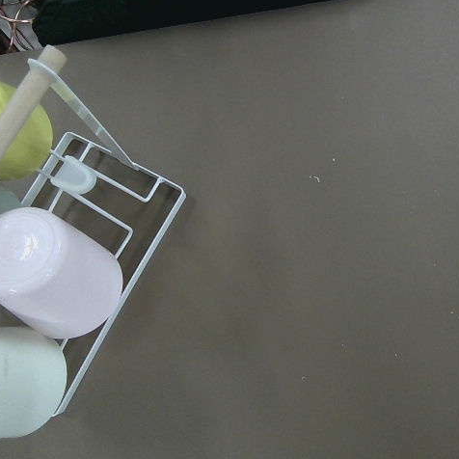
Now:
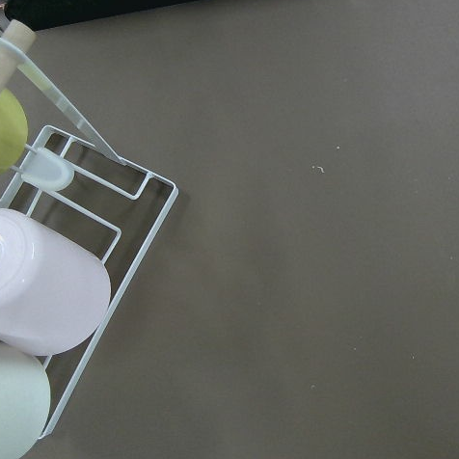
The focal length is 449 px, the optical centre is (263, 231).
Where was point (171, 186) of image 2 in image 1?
[179, 191]
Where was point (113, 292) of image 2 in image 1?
[124, 285]
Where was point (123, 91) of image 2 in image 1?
[138, 102]
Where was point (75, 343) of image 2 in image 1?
[89, 330]
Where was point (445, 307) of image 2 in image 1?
[427, 309]
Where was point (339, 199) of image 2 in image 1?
[333, 207]
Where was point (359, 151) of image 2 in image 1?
[353, 164]
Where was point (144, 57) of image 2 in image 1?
[158, 71]
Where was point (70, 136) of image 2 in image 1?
[89, 142]
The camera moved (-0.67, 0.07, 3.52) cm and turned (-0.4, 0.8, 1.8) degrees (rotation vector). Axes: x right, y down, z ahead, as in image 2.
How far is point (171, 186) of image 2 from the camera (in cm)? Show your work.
In image 1: (179, 191)
Lens distortion: small
Without the rotation = (179, 191) rotated by (0.4, -0.8, -1.8) degrees = (171, 190)
Disparity in y = 190 − 186 = 4 px, too small to triangulate
Depth ≈ 39.6 cm
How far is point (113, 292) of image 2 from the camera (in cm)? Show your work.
In image 1: (124, 285)
Lens distortion: small
Without the rotation = (124, 285) rotated by (0.4, -0.8, -1.8) degrees = (119, 287)
Disparity in x = 119 − 113 = 6 px, too small to triangulate
Depth ≈ 37.6 cm
